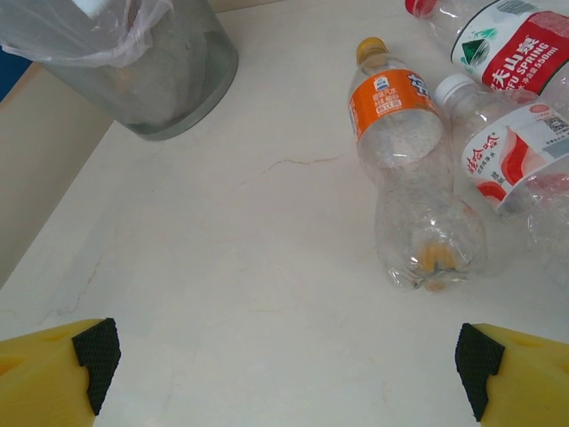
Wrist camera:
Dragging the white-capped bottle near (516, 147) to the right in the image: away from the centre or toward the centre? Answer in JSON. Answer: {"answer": "away from the centre"}
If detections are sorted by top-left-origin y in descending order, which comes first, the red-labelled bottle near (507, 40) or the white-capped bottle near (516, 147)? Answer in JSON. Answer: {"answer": "the white-capped bottle"}
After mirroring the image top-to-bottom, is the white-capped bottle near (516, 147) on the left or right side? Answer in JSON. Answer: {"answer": "right"}
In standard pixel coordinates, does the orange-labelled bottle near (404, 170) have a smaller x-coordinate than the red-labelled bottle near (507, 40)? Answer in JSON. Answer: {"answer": "yes"}
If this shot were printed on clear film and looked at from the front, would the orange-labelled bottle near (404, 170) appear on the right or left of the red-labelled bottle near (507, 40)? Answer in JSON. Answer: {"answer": "left"}
